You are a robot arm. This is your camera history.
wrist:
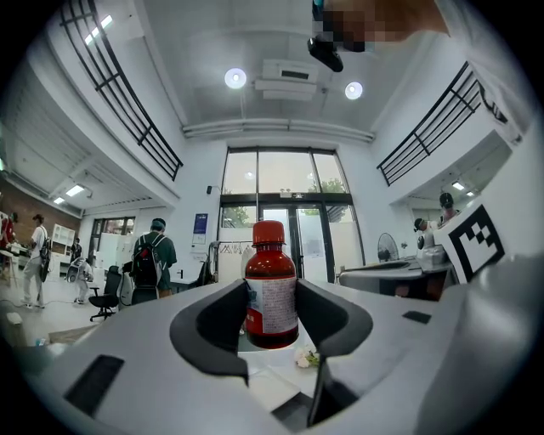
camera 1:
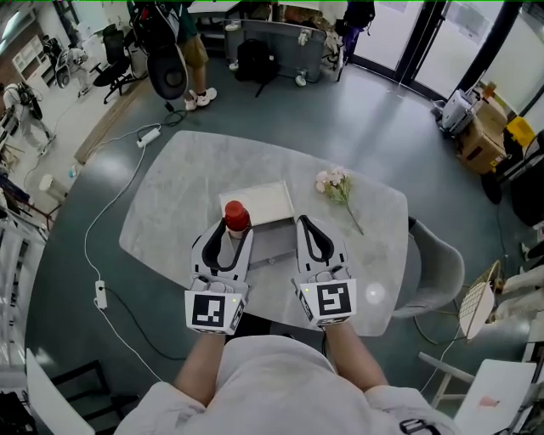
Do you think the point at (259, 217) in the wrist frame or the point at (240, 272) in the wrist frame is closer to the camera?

point at (240, 272) in the wrist frame

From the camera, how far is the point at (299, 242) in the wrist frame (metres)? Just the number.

2.98

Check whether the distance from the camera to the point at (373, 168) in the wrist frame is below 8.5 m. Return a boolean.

True

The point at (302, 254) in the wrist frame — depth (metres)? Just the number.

2.88

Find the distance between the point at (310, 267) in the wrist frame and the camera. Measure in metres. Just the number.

2.79

